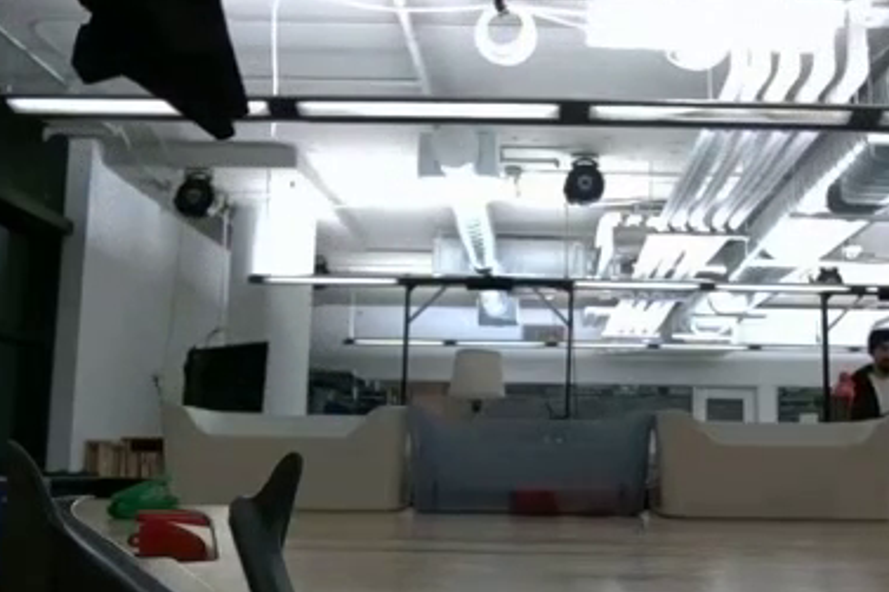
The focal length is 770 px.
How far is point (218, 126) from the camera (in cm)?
43.8
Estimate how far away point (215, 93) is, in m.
0.41
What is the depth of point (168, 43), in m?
0.39
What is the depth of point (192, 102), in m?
0.43
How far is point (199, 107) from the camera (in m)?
0.43
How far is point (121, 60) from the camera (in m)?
0.42
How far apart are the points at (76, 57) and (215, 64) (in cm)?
12.0
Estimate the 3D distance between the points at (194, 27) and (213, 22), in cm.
1.1
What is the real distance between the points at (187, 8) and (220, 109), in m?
0.06
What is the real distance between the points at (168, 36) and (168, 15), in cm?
1.0
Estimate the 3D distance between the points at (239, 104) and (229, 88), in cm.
0.9
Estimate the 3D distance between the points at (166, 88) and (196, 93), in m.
0.02
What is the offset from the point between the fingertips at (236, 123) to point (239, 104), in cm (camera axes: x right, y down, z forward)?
0.8, -0.4, -1.6
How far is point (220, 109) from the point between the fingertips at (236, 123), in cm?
1.9
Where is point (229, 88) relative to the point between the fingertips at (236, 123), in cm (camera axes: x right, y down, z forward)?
0.4, -1.2, -2.1
